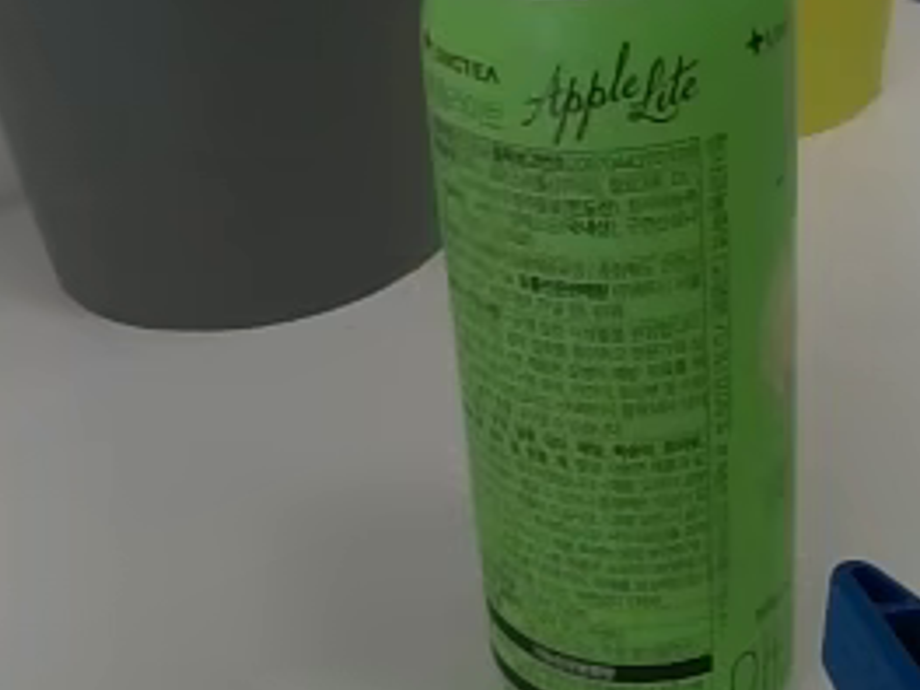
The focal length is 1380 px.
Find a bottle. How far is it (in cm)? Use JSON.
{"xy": [610, 390], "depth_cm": 23.4}
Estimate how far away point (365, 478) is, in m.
0.377
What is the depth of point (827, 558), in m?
0.321
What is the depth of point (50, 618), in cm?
34.4
